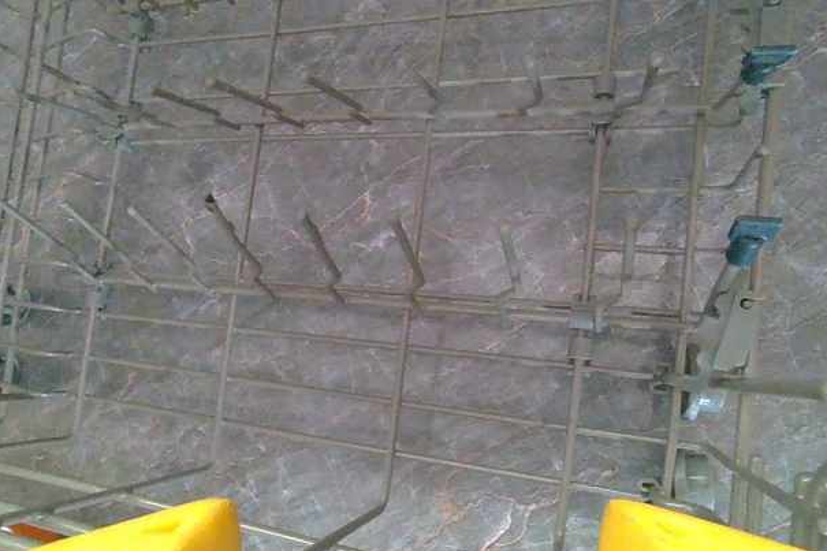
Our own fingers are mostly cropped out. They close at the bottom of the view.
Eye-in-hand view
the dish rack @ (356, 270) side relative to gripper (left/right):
left
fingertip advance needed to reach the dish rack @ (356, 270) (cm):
24.3
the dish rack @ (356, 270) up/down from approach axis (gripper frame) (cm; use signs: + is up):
-4.2
